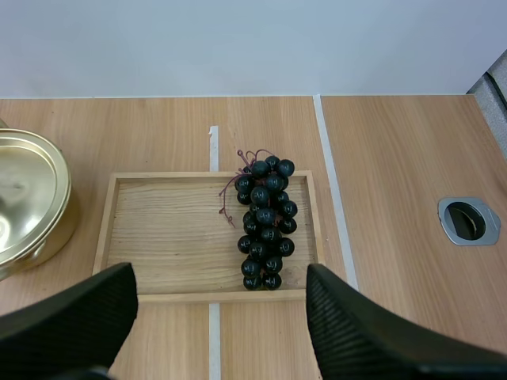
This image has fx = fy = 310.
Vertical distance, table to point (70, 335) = 28.5cm.
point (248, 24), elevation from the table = 12.4cm.
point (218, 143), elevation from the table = 0.0cm.
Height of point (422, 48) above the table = 8.7cm.
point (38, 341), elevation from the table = 29.6cm.
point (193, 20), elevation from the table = 12.9cm.
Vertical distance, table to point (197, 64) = 6.2cm.
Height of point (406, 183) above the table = 0.0cm.
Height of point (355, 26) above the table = 12.1cm.
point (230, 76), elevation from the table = 4.0cm.
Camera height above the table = 37.2cm.
